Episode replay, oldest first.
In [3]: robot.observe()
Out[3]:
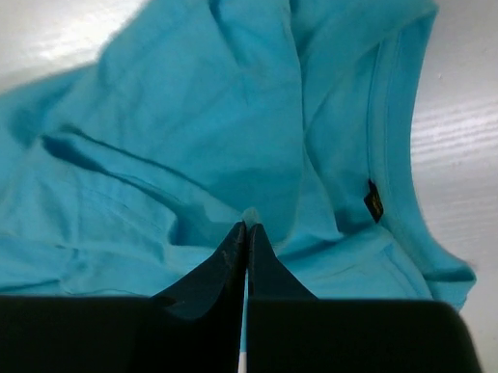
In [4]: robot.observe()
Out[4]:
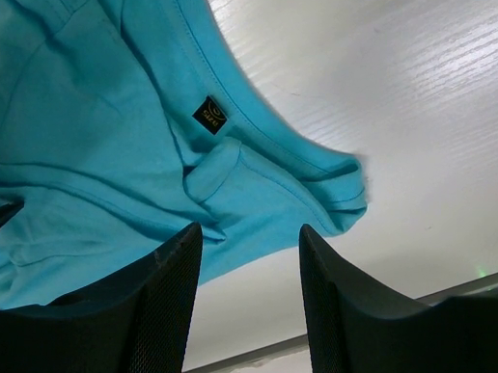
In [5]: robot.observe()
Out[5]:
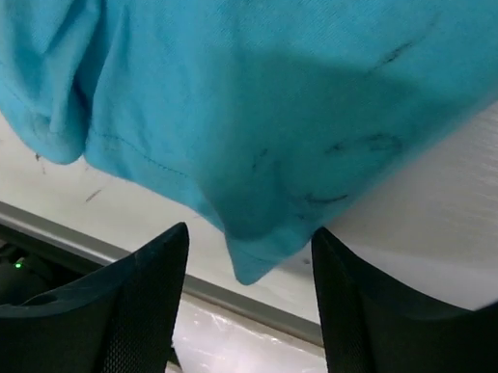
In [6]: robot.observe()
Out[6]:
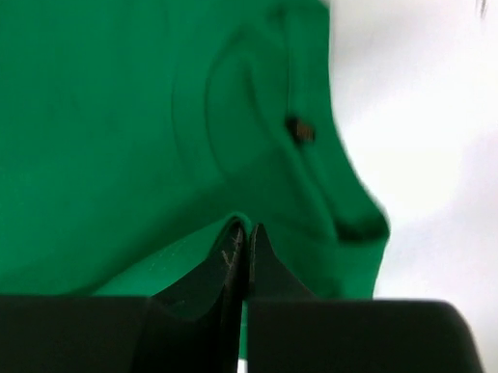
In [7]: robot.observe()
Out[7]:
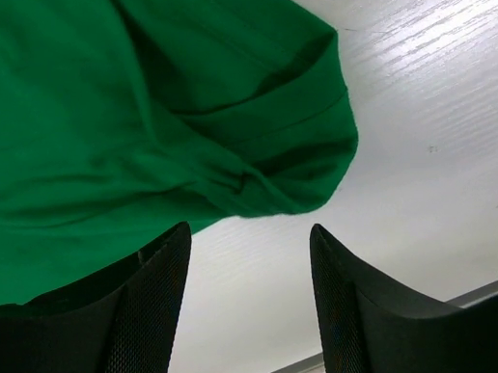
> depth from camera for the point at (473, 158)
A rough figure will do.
About 182 millimeters.
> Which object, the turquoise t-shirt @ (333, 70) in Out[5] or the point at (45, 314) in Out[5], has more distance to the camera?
The turquoise t-shirt @ (333, 70) in Out[5].
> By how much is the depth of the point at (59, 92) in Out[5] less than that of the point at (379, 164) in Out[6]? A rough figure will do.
110 millimeters.
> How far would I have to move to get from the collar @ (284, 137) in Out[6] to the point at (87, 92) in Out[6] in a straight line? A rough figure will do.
About 110 millimeters.
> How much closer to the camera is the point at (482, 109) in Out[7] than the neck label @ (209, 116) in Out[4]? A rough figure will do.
39 millimeters.
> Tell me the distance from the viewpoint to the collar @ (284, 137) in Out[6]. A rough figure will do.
About 220 millimeters.
